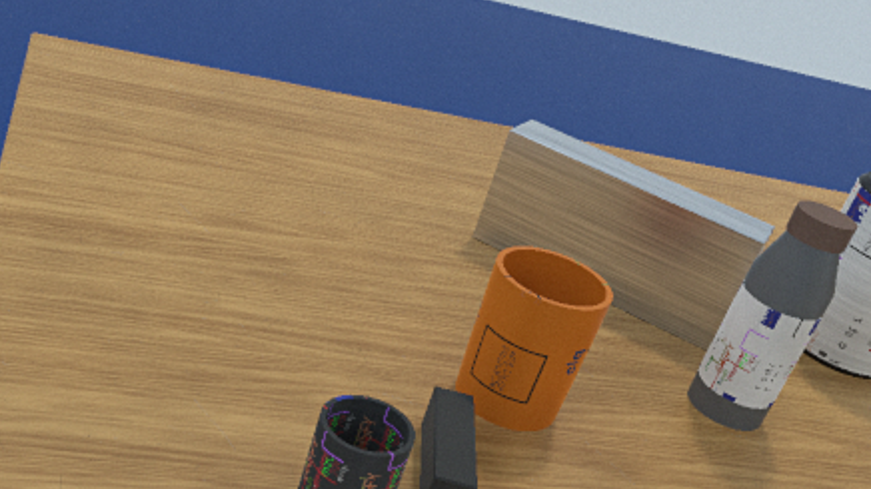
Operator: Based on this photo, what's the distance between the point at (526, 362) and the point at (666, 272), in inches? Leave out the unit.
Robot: 7
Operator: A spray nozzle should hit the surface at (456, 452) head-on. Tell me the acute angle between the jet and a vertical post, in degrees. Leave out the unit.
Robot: 0
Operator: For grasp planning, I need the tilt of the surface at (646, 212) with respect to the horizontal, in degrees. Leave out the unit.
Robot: 90
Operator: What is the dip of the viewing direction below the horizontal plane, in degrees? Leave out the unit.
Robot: 24
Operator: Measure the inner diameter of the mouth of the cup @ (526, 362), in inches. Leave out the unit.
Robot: 2
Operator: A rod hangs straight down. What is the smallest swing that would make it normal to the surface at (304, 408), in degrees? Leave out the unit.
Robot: 0
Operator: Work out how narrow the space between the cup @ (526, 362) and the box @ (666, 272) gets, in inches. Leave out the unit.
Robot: 5
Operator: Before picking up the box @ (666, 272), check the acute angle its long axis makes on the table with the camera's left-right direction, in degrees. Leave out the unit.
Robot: 27
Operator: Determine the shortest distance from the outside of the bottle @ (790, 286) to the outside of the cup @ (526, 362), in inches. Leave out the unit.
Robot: 3
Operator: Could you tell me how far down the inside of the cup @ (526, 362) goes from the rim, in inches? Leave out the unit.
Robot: 3
